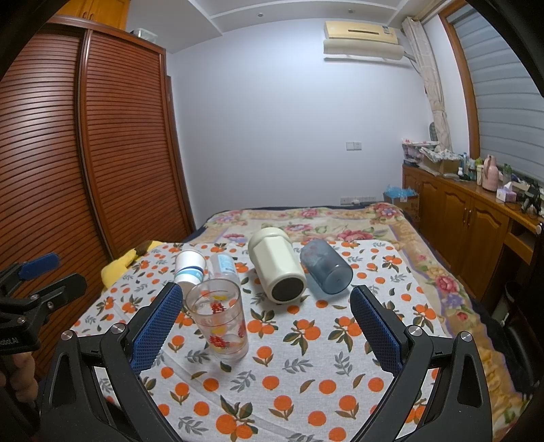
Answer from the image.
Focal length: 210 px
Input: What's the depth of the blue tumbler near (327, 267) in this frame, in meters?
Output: Roughly 0.34 m from the viewpoint.
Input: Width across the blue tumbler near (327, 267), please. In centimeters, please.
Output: Somewhere near 6 cm.
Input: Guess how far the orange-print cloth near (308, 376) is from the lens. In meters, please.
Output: Roughly 0.21 m from the viewpoint.
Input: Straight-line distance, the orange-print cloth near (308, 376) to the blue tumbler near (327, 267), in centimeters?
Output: I'd say 18 cm.
